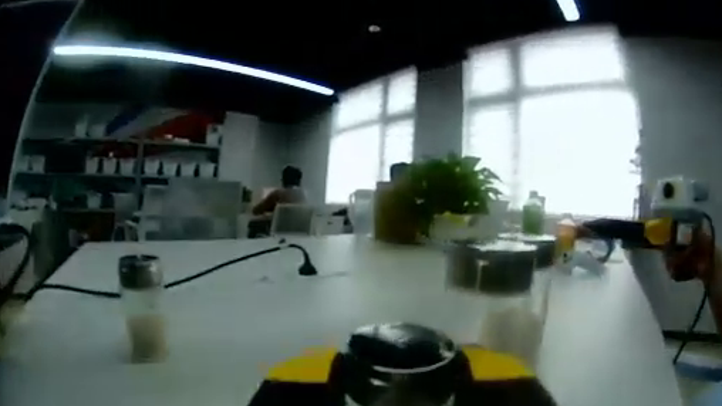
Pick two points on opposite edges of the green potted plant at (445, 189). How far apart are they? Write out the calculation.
Physical size: about 50.4 cm
Edge pixels: (376, 218), (490, 171)
Size in the image = sqrt((490 - 376)^2 + (218 - 171)^2) = 123 px
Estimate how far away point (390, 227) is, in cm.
121.8
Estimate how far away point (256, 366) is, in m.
0.21
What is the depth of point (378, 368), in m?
0.09
